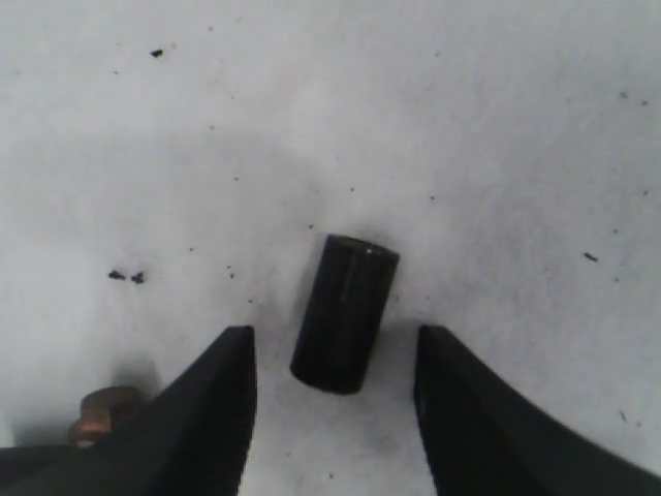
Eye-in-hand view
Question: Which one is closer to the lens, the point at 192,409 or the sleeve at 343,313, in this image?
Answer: the point at 192,409

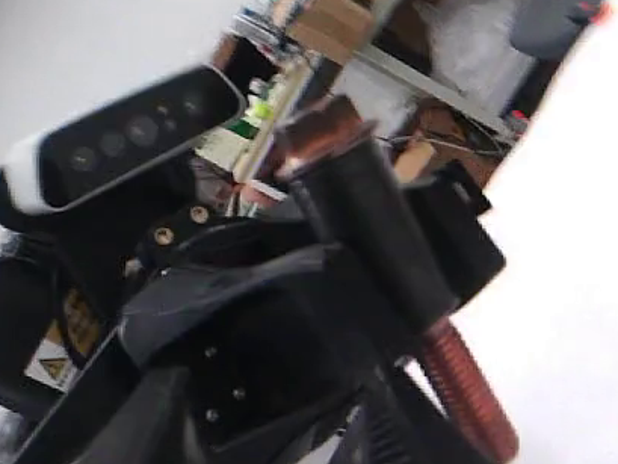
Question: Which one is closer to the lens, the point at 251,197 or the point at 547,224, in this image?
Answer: the point at 547,224

